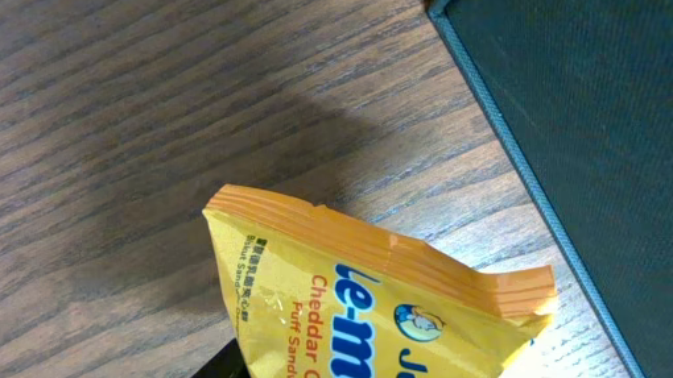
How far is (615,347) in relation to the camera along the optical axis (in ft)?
0.44

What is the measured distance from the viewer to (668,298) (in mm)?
96

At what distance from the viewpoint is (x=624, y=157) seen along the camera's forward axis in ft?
0.27

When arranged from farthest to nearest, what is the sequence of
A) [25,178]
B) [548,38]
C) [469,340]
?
[25,178]
[548,38]
[469,340]

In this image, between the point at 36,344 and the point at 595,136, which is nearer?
the point at 595,136

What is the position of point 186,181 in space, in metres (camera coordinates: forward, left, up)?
(0.125, 0.043, 0.002)

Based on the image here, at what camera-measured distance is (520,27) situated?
0.302 ft

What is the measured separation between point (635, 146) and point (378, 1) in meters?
0.08

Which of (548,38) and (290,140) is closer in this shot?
(548,38)

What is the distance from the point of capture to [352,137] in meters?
0.13

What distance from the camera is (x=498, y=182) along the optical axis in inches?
5.07

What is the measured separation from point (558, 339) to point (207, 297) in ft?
0.36

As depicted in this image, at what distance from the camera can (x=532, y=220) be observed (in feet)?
0.43

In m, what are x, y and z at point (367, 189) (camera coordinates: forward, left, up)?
(0.127, -0.009, 0.000)

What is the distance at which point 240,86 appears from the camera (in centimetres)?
12.3

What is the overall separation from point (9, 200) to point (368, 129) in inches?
4.16

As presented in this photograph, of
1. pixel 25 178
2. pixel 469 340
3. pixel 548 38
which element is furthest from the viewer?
pixel 25 178

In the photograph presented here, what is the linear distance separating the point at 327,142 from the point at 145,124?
0.171 feet

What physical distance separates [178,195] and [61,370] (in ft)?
0.21

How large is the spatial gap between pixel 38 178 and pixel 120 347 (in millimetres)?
55

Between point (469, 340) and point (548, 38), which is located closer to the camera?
point (469, 340)

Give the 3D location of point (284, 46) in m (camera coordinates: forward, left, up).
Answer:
(0.123, 0.015, 0.040)

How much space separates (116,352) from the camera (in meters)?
0.13
